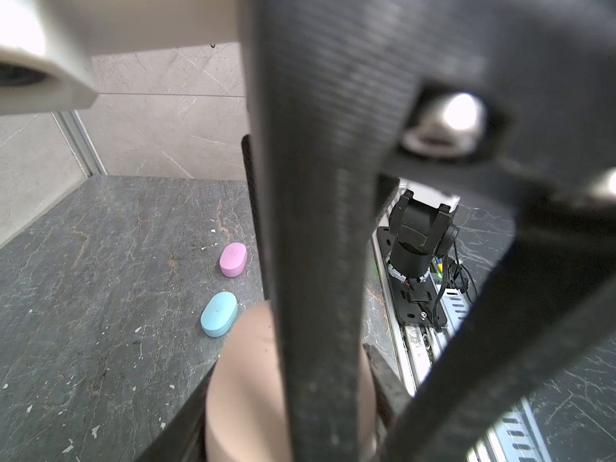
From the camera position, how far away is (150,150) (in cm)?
67.4

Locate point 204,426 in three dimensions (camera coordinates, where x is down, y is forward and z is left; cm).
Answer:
(4.3, 6.2, 2.5)

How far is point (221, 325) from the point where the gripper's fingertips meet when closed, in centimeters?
29.3

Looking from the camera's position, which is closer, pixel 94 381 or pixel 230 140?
pixel 94 381

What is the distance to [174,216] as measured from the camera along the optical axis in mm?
549

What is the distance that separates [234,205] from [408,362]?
1.794 ft

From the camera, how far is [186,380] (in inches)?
2.98

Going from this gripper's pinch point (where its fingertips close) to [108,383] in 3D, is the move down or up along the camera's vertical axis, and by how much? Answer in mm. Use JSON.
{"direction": "down", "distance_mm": 130}

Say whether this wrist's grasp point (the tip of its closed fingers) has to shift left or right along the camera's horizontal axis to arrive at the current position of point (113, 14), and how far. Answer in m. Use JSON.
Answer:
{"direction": "left", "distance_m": 0.037}

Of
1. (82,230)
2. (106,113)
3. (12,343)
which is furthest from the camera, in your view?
(106,113)

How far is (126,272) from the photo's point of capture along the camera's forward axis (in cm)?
44.1

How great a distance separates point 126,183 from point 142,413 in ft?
1.732

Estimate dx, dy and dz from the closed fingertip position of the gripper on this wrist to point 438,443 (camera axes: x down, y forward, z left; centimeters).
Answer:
(-1.6, -5.4, -2.4)

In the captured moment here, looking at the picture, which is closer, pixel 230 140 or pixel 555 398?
pixel 555 398

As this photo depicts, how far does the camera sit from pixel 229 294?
38.9 centimetres

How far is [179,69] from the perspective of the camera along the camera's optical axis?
54.9cm

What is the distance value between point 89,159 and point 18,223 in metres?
0.222

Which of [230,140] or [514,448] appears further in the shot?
[230,140]

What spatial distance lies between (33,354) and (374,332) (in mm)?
466

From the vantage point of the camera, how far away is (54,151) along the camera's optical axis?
1.932 ft

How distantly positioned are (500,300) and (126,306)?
48.0 cm

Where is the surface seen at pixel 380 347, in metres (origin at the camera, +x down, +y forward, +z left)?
(0.149, 0.368, -0.100)

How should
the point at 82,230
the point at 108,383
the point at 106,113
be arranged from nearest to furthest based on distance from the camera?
1. the point at 108,383
2. the point at 82,230
3. the point at 106,113

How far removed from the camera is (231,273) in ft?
1.413

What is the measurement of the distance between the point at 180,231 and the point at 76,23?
51.5cm

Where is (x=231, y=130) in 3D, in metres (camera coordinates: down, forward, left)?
(-0.239, 0.635, 0.194)

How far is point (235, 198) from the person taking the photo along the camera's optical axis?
1.986 ft
